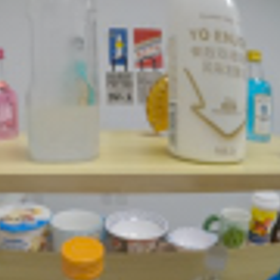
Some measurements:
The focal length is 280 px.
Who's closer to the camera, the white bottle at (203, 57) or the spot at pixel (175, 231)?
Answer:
white bottle at (203, 57)
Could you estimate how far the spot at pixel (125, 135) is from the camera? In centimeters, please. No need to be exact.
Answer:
28
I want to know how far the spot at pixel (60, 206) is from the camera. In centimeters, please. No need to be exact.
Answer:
199
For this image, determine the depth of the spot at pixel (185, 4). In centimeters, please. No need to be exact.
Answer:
15
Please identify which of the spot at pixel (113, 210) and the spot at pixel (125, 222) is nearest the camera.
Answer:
spot at pixel (125, 222)
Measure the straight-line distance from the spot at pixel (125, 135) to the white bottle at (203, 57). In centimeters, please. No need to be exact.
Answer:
15
